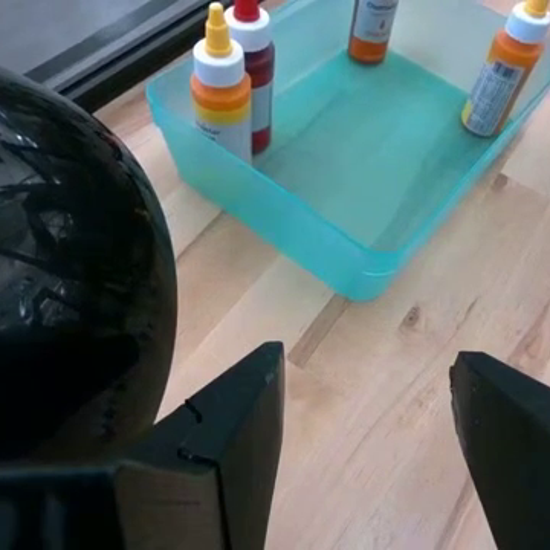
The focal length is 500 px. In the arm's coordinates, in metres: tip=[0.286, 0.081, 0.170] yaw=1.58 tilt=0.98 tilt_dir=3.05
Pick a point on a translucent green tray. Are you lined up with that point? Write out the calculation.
Translucent green tray: at (355, 168)
Going straight down, the gripper lands at: (301, 514)
Offset right in the image ~ 0.030 m
Offset up in the image ~ 0.232 m
Image right, in the arm's axes = (cos(yaw), sin(yaw)) = (cos(1.58), sin(1.58)) = (-0.009, 1.000)
Image up, in the arm's axes = (-sin(yaw), cos(yaw)) = (-1.000, -0.009)
Move = offset right * image right + offset up * image up = 0.030 * (-0.009, 1.000) + 0.232 * (-1.000, -0.009) = (-0.232, 0.028) m
Goal = tip + move = (0.286, 0.081) + (-0.232, 0.028) = (0.054, 0.109) m
Length of the move = sqrt((-0.232)**2 + 0.028**2) = 0.234 m
Lined up (within 0.02 m)? 0.234 >= 0.02, so no
